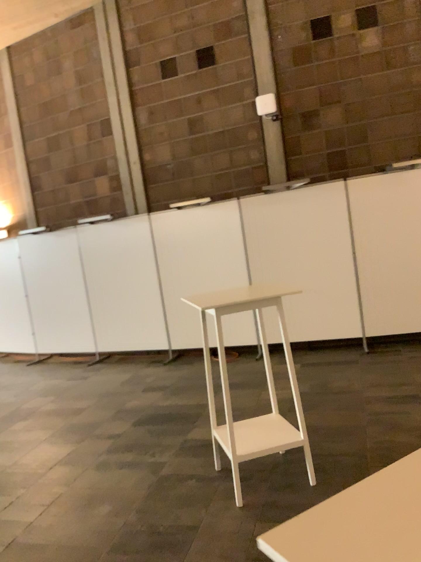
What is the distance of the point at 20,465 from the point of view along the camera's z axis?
360cm

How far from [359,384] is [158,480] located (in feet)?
6.91

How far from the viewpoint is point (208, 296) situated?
9.72 ft

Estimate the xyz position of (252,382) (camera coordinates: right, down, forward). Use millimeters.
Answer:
(414, 1038, 4574)

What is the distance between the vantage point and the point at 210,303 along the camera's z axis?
2.91m

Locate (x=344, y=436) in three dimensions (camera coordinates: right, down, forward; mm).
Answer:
(951, 1142, 3326)

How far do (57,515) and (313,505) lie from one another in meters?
1.53

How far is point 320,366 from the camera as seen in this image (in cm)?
482

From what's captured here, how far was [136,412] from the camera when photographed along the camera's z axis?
4336 millimetres

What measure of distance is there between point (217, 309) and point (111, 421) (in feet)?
6.44

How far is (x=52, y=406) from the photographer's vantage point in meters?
4.84

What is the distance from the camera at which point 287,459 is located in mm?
3129

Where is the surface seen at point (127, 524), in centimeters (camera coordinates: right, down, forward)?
(-46, 140, 265)

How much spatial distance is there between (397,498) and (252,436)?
238cm

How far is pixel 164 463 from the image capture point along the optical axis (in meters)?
3.30

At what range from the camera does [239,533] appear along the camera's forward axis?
2.44m
